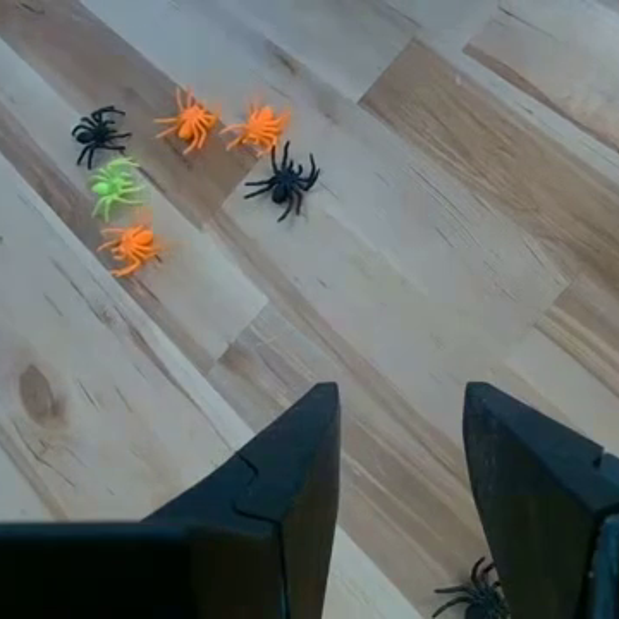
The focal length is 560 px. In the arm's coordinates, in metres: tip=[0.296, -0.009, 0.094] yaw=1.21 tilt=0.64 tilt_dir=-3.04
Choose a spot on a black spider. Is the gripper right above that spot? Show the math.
Black spider: at (478, 592)
Where the gripper would land: (474, 418)
Offset right in the image ≈ 0.000 m
Offset up in the image ≈ -0.061 m
Image right, in the arm's axes = (cos(yaw), sin(yaw)) = (cos(1.21), sin(1.21)) = (0.353, 0.936)
Image up, in the arm's axes = (-sin(yaw), cos(yaw)) = (-0.936, 0.353)
Move = offset right · image right + offset up · image up = 0.000 · (0.353, 0.936) + (-0.061) · (-0.936, 0.353) = (0.057, -0.022) m
Target = tip + move = (0.296, -0.009) + (0.057, -0.022) = (0.353, -0.031) m
Length of the move = √(0.057² + (-0.022)²) = 0.061 m
Lined up (within 0.02 m)? 0.061 ≥ 0.02, so no
